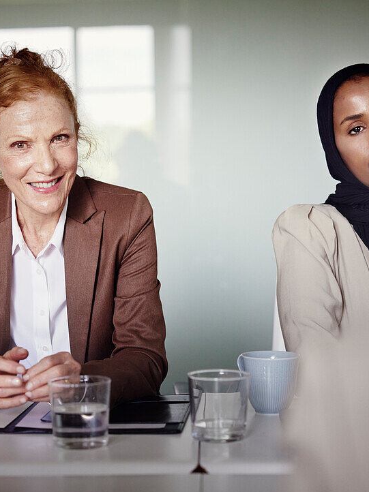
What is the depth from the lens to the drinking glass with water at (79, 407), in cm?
97.6
